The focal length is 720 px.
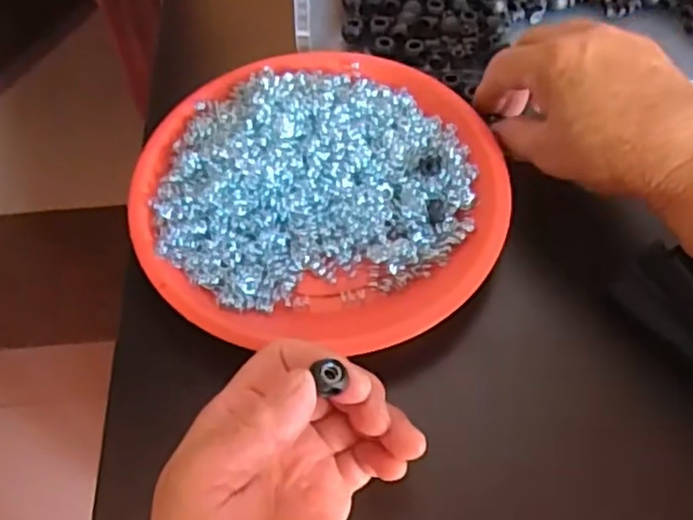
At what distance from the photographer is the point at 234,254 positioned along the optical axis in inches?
14.39

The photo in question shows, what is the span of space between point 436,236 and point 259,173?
0.10 metres

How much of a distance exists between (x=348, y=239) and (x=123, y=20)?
15.15 inches

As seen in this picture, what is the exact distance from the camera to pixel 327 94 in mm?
403

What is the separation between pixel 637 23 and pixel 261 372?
1.157 feet

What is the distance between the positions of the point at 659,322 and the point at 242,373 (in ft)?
0.66

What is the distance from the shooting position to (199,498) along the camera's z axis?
0.25 m

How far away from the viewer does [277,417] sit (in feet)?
0.86

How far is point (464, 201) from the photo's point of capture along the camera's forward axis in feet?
1.25

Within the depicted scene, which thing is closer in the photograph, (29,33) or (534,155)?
(534,155)

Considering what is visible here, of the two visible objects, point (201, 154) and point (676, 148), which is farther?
point (201, 154)

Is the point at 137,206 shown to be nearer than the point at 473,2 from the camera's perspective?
Yes

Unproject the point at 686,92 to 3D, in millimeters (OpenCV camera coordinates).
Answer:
(158, -78, 337)

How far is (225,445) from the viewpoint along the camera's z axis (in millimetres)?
256

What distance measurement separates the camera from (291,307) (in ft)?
1.21

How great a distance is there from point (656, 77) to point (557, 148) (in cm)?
5.4

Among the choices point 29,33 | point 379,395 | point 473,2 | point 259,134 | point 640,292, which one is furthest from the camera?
point 29,33

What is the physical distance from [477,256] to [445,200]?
1.53 inches

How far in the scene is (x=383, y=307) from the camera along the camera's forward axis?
36.7cm

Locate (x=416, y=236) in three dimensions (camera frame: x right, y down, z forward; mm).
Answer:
(36, -12, 376)

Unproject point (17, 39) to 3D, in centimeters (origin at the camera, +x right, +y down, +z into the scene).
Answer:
(-73.1, -48.8, 159.2)

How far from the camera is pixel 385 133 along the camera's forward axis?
396 mm

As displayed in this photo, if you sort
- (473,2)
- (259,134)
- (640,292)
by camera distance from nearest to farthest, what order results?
(640,292), (259,134), (473,2)
